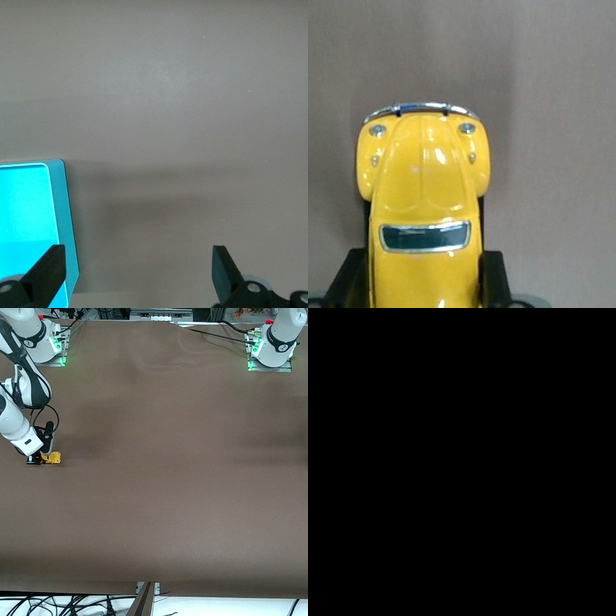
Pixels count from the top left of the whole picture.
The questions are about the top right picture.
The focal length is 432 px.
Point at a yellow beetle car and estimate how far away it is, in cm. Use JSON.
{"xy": [422, 250], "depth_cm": 13.0}
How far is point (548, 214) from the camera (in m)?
0.167
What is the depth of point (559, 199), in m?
0.166
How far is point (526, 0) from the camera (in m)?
0.156
